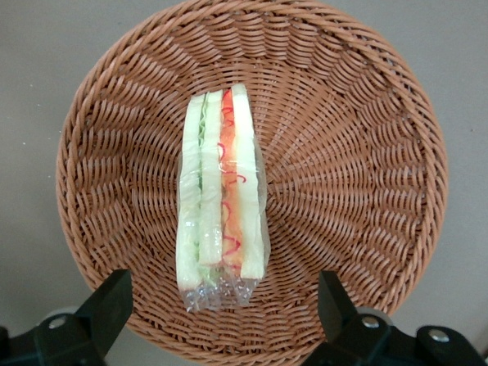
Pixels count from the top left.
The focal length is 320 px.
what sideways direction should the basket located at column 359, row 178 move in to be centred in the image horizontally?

Left

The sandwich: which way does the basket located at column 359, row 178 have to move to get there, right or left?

Left

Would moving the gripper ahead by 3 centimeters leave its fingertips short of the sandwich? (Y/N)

Y

